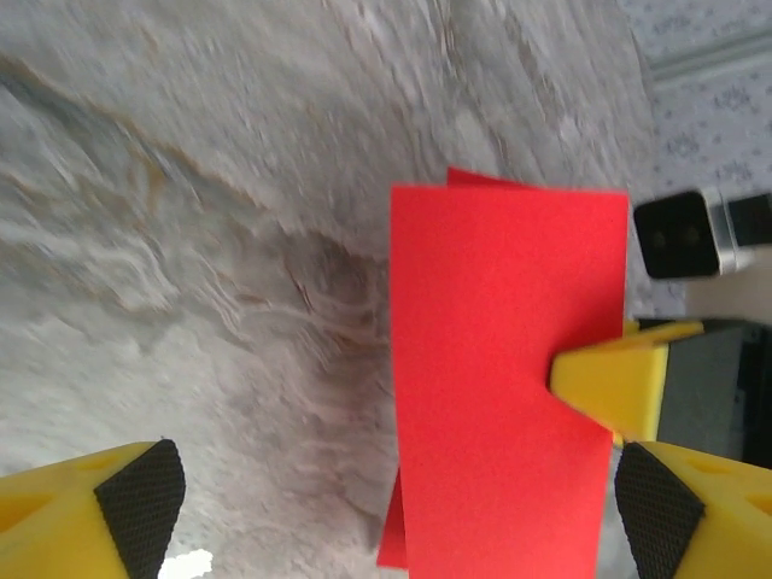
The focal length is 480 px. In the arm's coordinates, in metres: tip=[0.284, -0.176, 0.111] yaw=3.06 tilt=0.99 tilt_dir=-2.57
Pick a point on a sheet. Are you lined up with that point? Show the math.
Sheet: pixel (507, 387)
Spot straight below the gripper: (171, 414)
Offset right in the picture ≈ 0.088 m
Offset up in the picture ≈ 0.006 m
Picture right, in the arm's axes = (cos(yaw), sin(yaw)) = (cos(3.06), sin(3.06)) = (-0.997, 0.082)
Picture up, in the arm's axes = (-sin(yaw), cos(yaw)) = (-0.082, -0.997)
Move = offset right × picture right + offset up × picture up = 0.088 × (-0.997, 0.082) + 0.006 × (-0.082, -0.997) = (-0.088, 0.001) m
Target = tip + move = (0.284, -0.176) + (-0.088, 0.001) = (0.196, -0.175) m
Length of the move = √((-0.088)² + 0.001²) = 0.088 m
Lined up (within 0.02 m)? 0.088 ≥ 0.02, so no
